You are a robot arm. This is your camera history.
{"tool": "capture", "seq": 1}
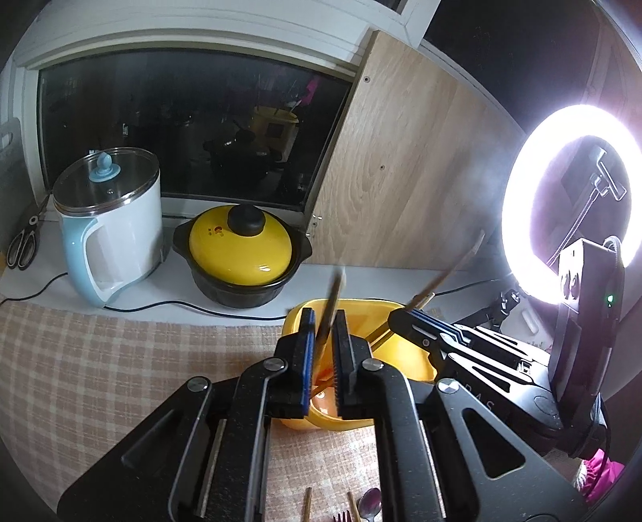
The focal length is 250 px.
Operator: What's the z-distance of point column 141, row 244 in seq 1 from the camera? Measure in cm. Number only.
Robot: 26.5
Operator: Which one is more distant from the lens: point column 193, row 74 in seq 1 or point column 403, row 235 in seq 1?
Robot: point column 403, row 235 in seq 1
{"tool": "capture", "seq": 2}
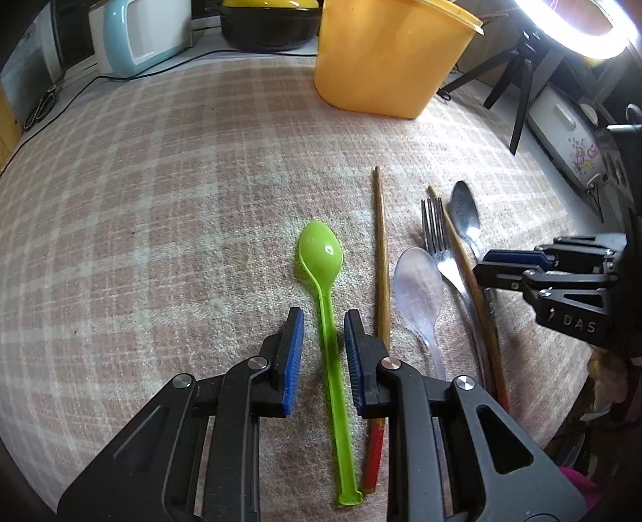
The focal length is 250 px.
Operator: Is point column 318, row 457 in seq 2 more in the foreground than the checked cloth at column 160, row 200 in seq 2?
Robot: yes
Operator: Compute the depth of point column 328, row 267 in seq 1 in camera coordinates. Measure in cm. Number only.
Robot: 47.3
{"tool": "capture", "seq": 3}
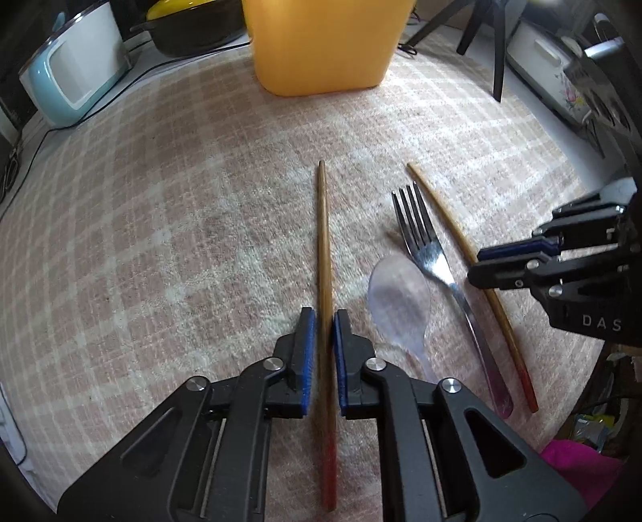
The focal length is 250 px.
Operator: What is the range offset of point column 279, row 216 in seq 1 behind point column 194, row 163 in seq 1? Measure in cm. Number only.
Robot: 11.1
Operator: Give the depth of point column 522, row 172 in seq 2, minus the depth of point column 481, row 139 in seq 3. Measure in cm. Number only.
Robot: 7.2
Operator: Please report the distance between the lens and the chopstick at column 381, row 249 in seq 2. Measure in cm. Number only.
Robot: 15.2
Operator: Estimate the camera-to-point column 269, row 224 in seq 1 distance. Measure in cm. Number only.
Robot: 34.0
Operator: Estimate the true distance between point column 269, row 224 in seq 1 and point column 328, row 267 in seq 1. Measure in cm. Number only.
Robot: 17.2
